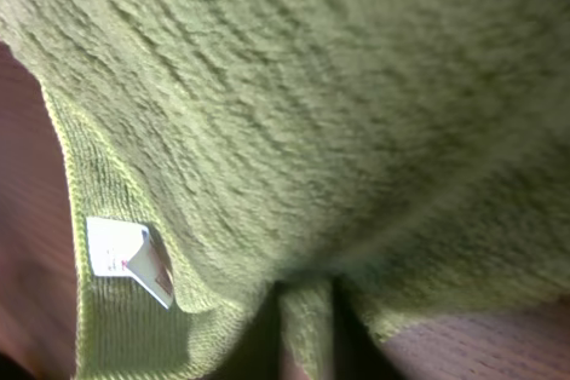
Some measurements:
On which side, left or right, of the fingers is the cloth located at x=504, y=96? Right
